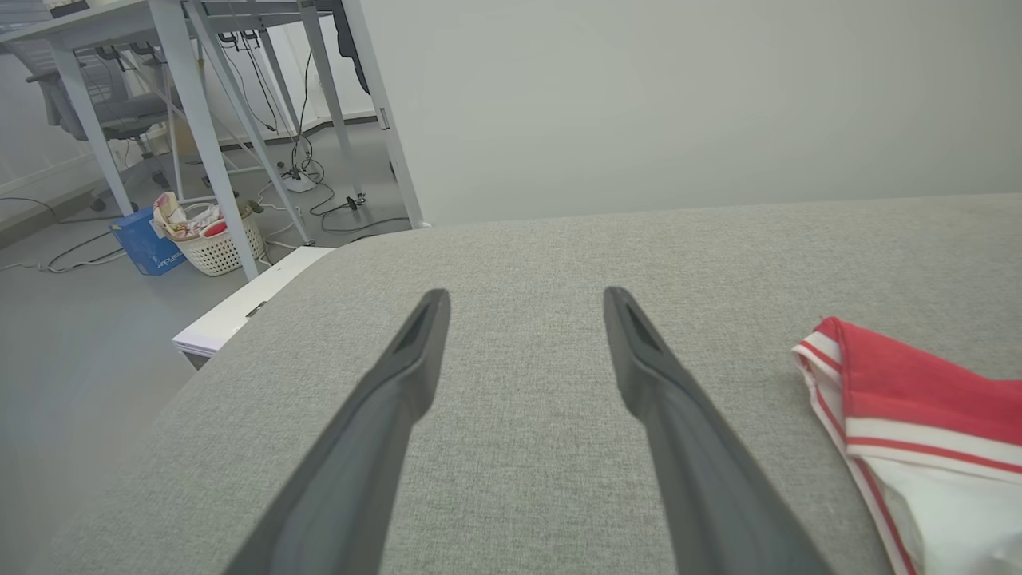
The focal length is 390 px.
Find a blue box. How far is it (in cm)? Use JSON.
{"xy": [148, 243], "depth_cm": 132.5}
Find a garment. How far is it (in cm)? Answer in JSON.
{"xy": [901, 399], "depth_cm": 17.1}
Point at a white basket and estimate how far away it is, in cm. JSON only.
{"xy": [212, 239], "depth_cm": 123.7}
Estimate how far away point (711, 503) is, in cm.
5.8
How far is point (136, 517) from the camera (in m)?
0.214
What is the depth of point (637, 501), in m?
0.180
